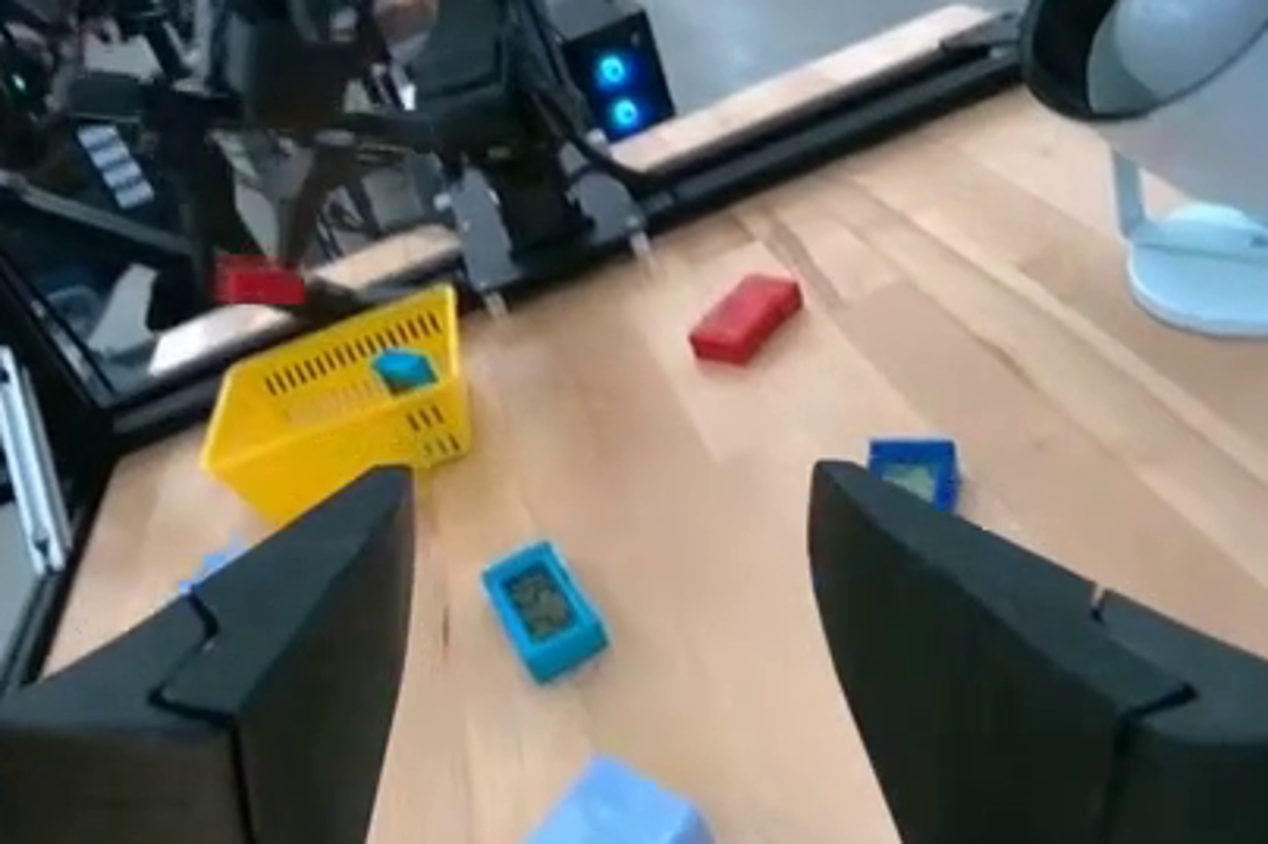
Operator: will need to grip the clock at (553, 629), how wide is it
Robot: 1.4 in
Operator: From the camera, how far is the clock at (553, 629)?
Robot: 16.6 in
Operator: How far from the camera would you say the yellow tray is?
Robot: 21.6 in
